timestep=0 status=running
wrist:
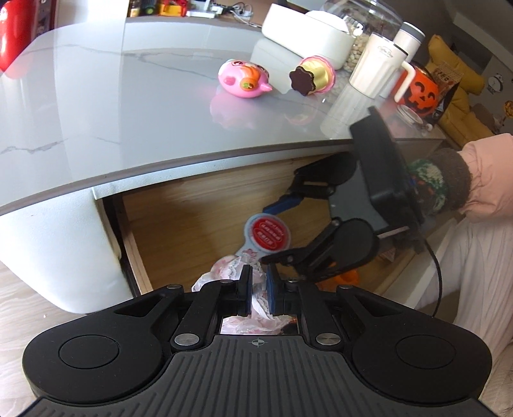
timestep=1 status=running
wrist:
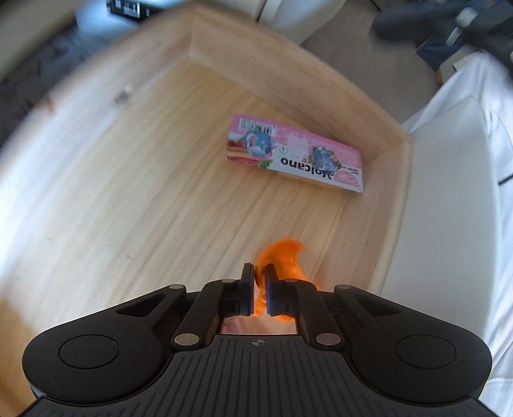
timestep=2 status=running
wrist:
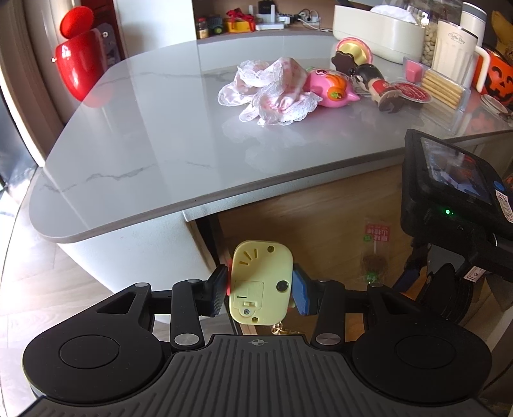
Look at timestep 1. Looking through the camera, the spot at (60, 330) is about 5.4 cm away.
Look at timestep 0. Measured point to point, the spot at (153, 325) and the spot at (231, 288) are 4.4 cm apart.
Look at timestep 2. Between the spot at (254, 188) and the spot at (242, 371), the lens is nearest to the spot at (242, 371).
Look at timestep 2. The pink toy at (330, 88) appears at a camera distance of 13.8 cm.
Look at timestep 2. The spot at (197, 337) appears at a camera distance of 6.6 cm.
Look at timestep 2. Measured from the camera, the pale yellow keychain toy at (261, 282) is 12.6 cm away.
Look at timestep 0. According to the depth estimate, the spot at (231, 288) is 10.7 cm from the camera.
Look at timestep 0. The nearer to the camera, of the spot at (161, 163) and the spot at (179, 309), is the spot at (179, 309).
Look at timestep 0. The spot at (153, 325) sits 6.8 cm from the camera.
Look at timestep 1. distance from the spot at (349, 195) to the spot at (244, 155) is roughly 10.5 cm
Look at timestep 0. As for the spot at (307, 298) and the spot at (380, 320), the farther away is the spot at (307, 298).
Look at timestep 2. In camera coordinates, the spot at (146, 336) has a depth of 6.1 cm.
